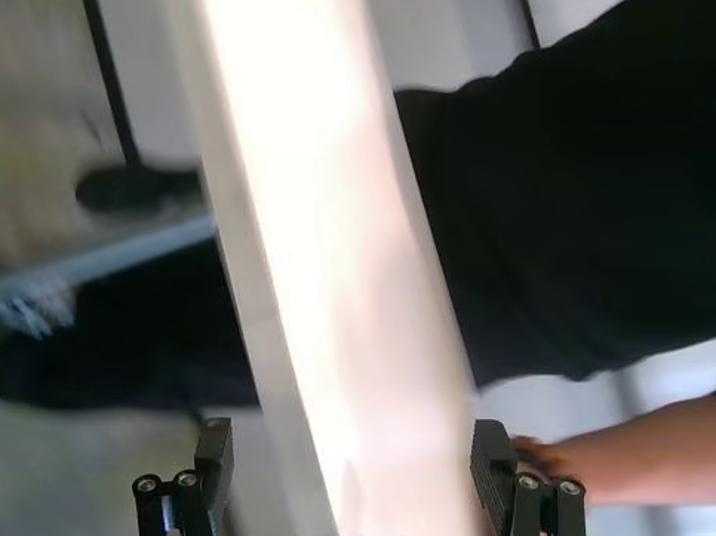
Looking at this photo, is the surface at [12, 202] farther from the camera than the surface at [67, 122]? No
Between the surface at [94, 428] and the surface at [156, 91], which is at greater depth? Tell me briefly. The surface at [156, 91] is the farther one.
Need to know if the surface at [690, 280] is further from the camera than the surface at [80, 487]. No
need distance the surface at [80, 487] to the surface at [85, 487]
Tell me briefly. It's about 0.013 metres.
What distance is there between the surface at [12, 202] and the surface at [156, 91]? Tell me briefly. approx 0.476 metres
